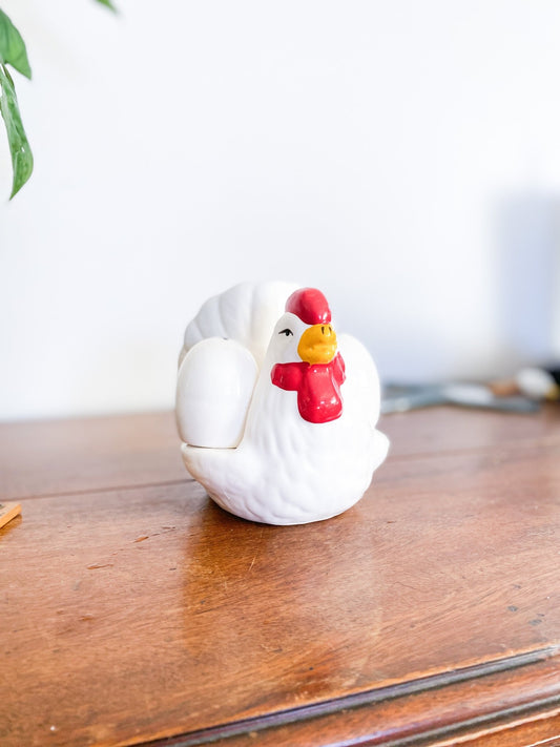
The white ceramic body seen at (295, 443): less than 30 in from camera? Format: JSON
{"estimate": true}
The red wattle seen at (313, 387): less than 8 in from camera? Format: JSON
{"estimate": false}
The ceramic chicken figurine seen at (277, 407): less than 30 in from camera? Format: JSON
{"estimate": true}
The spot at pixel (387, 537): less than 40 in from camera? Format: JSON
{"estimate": true}
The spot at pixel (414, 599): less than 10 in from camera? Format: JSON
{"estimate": false}
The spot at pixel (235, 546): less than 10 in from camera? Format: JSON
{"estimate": false}
